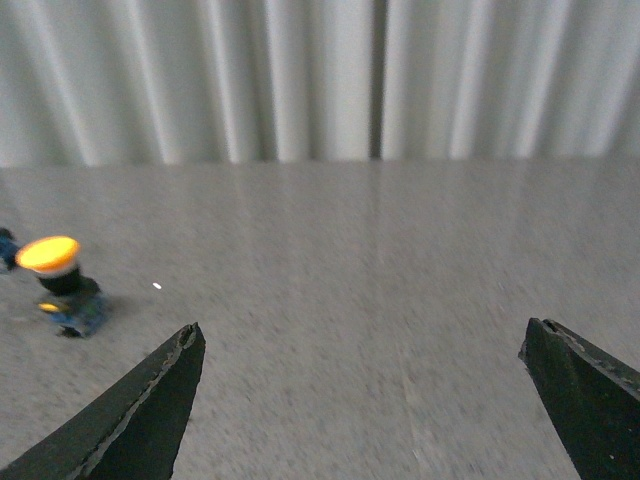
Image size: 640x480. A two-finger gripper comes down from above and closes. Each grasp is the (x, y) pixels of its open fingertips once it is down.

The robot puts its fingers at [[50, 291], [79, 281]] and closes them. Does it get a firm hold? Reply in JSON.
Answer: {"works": false, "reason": "too_narrow"}

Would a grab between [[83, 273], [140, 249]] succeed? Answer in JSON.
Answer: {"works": false, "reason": "finger_hits_object"}

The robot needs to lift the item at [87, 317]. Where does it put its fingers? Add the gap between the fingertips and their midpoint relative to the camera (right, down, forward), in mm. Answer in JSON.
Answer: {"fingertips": [[18, 297], [101, 268]], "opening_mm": 58, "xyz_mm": [-201, 29, 307]}

